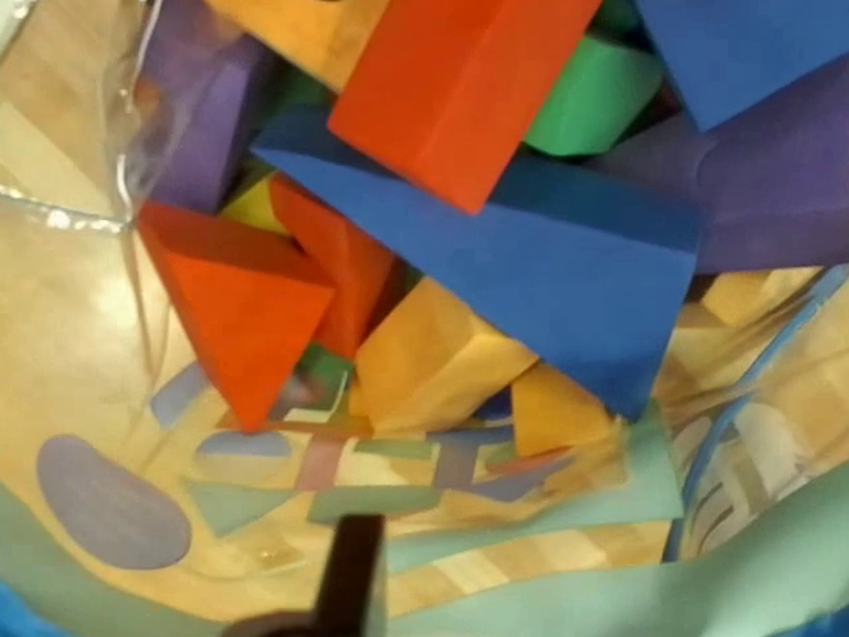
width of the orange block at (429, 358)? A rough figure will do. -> around 2 inches
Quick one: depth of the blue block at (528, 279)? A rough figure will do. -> around 12 inches
